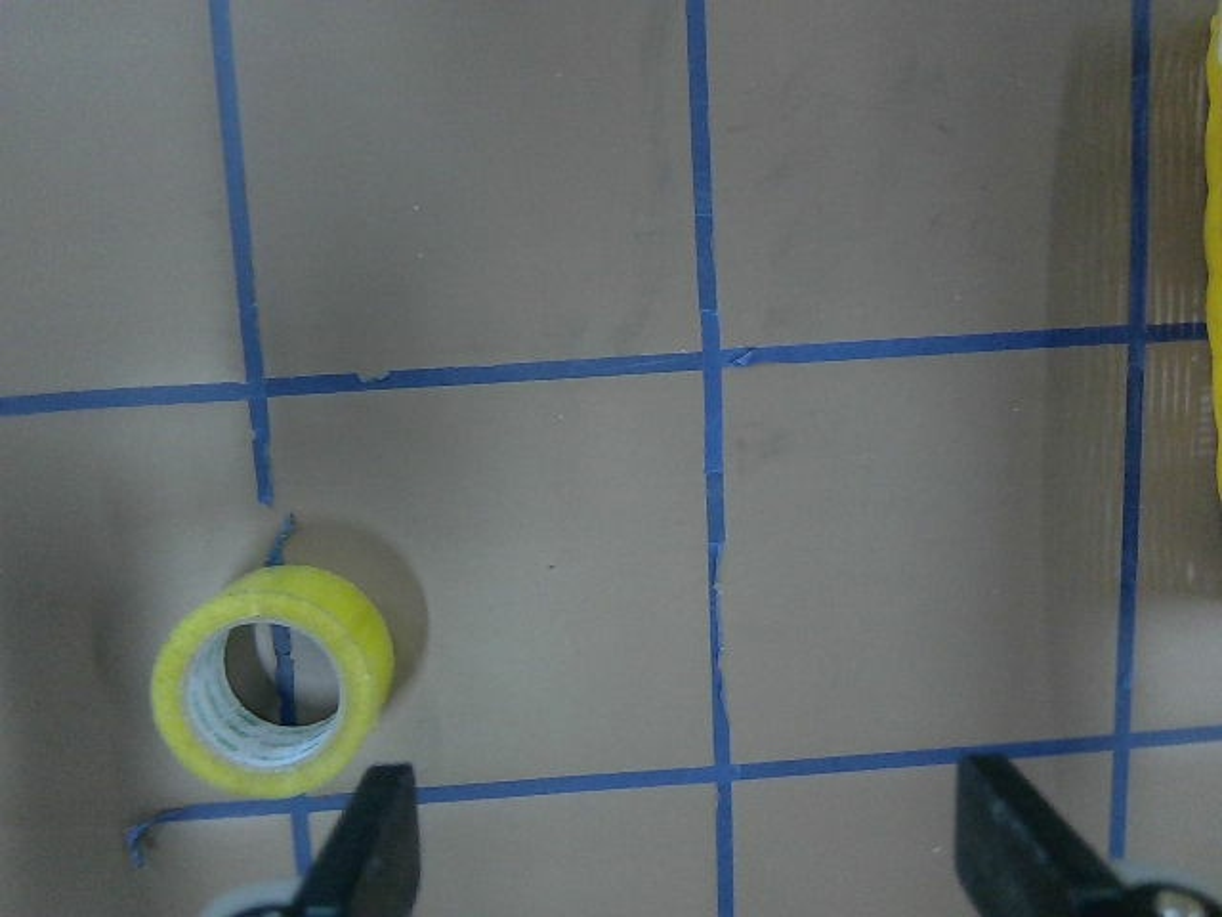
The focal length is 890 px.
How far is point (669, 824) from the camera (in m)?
0.516
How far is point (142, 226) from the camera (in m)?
0.457
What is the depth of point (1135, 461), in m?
0.497
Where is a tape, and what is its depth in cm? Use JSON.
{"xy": [249, 755], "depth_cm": 46.0}
